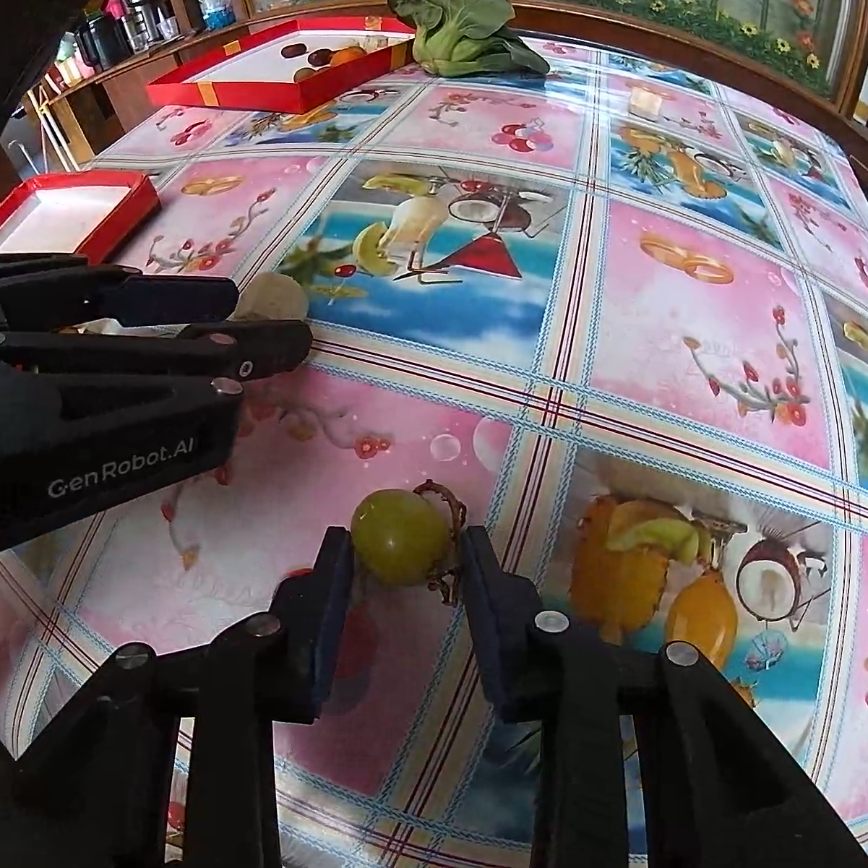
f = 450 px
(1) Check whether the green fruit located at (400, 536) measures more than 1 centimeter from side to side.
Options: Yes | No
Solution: Yes
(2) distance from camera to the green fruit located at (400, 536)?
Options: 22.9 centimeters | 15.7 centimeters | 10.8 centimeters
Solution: 10.8 centimeters
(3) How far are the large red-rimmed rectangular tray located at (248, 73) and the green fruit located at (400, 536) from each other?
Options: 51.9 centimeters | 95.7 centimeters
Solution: 51.9 centimeters
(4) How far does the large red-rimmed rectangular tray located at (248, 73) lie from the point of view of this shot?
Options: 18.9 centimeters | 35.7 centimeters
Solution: 35.7 centimeters
